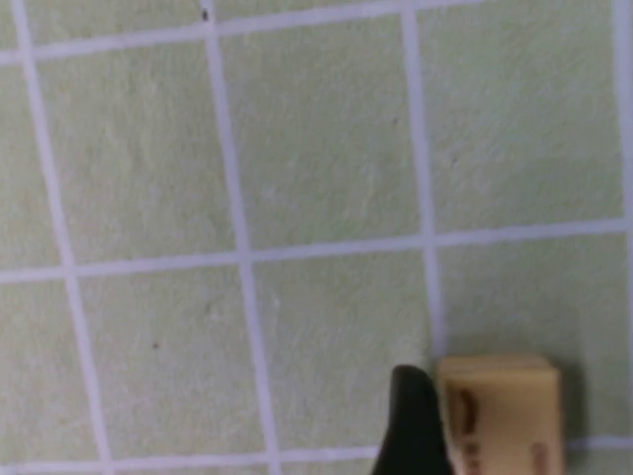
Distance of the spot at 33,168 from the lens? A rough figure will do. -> Around 5in.
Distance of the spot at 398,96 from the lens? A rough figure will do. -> Around 5in.
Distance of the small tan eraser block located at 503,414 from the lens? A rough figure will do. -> Around 5in.
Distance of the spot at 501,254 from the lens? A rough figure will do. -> Around 5in.
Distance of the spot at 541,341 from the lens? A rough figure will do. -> Around 5in.
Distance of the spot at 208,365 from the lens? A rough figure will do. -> Around 5in.
